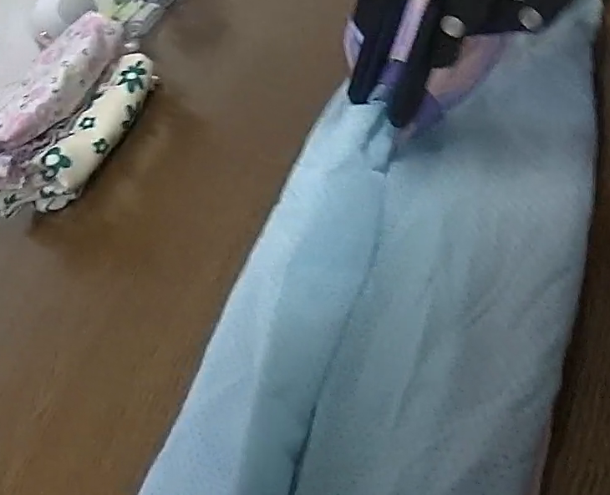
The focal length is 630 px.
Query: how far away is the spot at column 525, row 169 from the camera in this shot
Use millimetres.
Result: 214 mm
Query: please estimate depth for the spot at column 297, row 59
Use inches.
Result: 16.1 in
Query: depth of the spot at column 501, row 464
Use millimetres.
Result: 145 mm
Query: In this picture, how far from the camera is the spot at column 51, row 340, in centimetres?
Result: 35.7 cm
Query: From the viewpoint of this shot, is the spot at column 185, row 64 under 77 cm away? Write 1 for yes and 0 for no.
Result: 1
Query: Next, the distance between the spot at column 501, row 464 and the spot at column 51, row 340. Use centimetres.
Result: 29.6 cm
